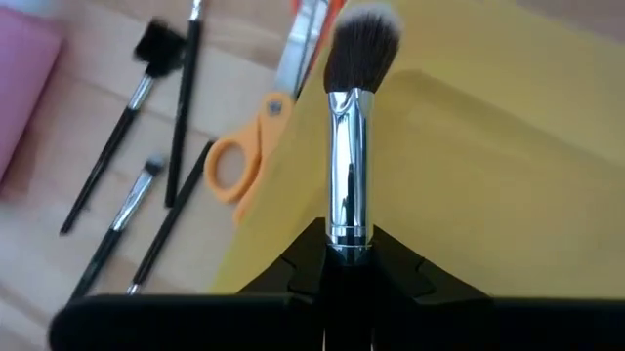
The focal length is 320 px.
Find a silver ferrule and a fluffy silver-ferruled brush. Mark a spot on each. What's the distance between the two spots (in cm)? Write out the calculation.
Silver ferrule: at (350, 102), depth: about 8.2 cm
Fluffy silver-ferruled brush: at (367, 32), depth: about 8.1 cm
Difference in the image plane: about 1.8 cm
Depth difference = 8.2 - 8.1 = 0.1 cm
Total distance = sqrt(difference in the image plane^2 + depth difference^2) = sqrt(1.8^2 + 0.1^2) = 1.8 cm
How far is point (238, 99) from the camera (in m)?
0.17
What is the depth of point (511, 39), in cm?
13.4
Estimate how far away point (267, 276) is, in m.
0.07
